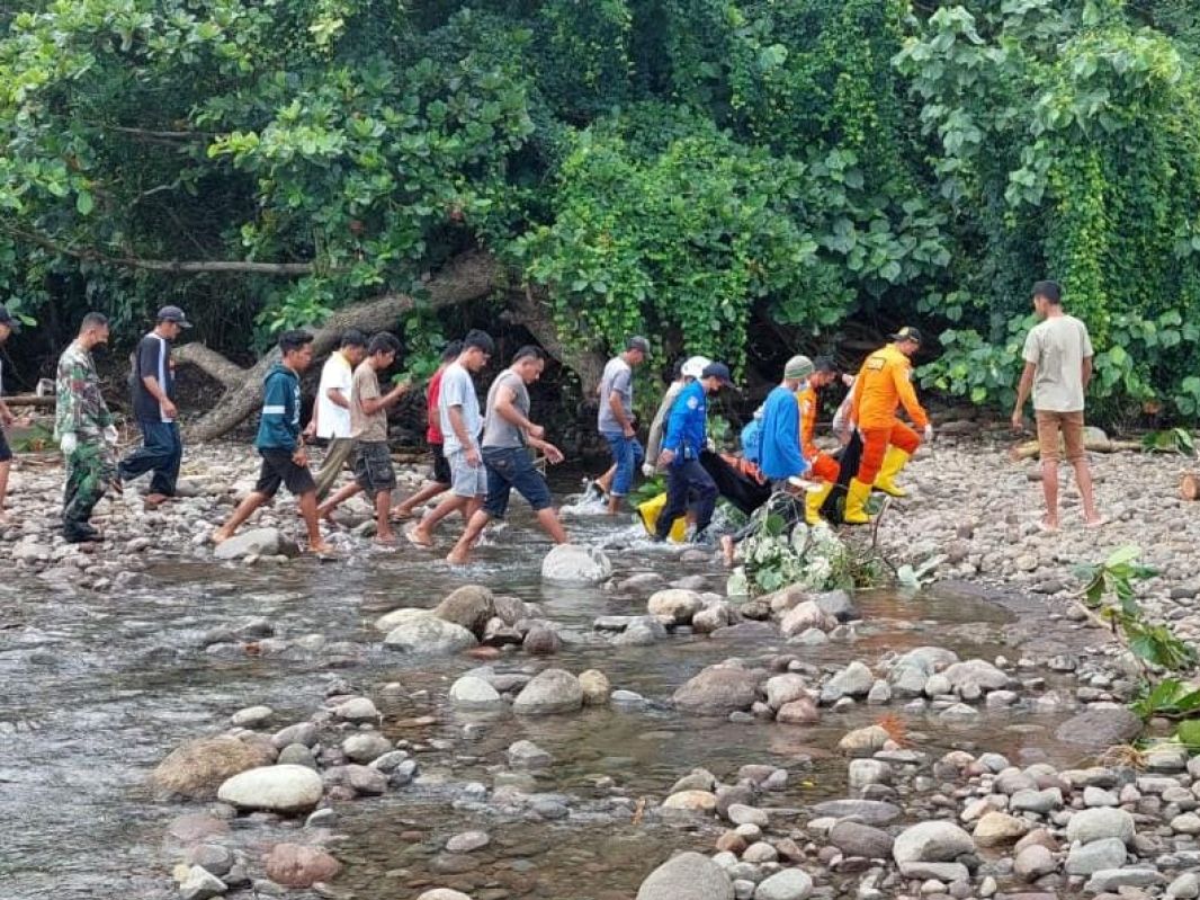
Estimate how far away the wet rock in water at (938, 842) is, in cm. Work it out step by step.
Opposite edges: (892, 848), (974, 843)
Actual size ~ 29.0 cm
Size in pixels = sqrt((974 - 892)**2 + (848 - 843)**2) = 82 px
Focal length ~ 1570 px
Depth = focal length * actual size / size in pixels = 1570 * 29.0 / 82 = 555.2 cm
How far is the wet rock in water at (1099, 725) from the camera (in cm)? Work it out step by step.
Opposite edges: (1057, 728), (1143, 728)
Actual size ~ 38.3 cm
Size in pixels = 1143 - 1057 = 86 px
Depth = focal length * actual size / size in pixels = 1570 * 38.3 / 86 = 699.2 cm
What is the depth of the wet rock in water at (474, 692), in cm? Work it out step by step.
Opposite edges: (447, 693), (501, 696)
Actual size ~ 26.8 cm
Size in pixels = sqrt((501 - 447)**2 + (696 - 693)**2) = 54 px
Depth = focal length * actual size / size in pixels = 1570 * 26.8 / 54 = 779.2 cm
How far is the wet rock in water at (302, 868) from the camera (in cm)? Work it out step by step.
Opposite edges: (264, 866), (341, 866)
Actual size ~ 26.9 cm
Size in pixels = 341 - 264 = 77 px
Depth = focal length * actual size / size in pixels = 1570 * 26.9 / 77 = 548.5 cm
